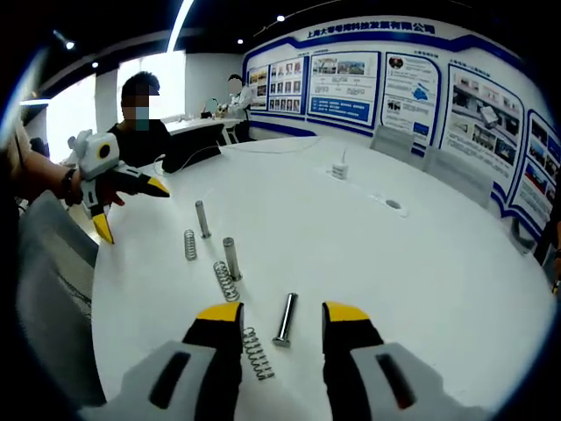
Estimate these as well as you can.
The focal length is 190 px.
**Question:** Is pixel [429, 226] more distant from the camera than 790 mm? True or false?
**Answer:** False.

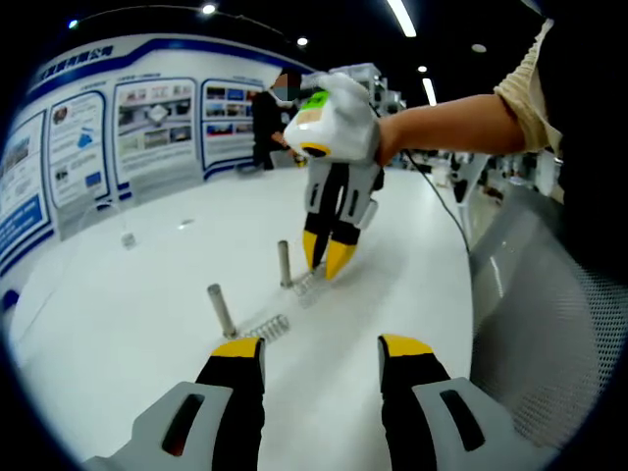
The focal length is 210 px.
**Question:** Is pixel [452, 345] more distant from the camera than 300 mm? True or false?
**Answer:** False.

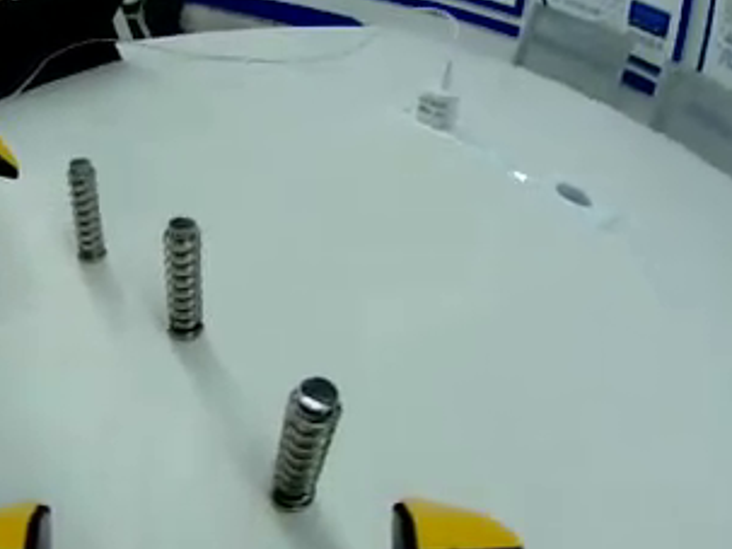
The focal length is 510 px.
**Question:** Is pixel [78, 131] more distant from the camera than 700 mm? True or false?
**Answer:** False.

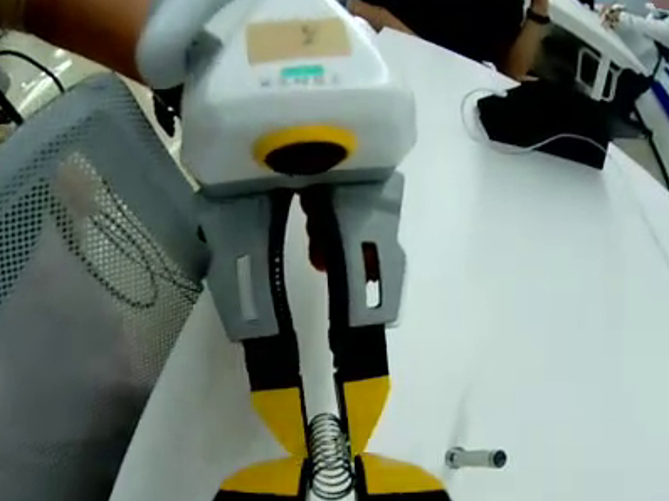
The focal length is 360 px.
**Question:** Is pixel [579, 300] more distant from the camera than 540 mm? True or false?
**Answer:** False.

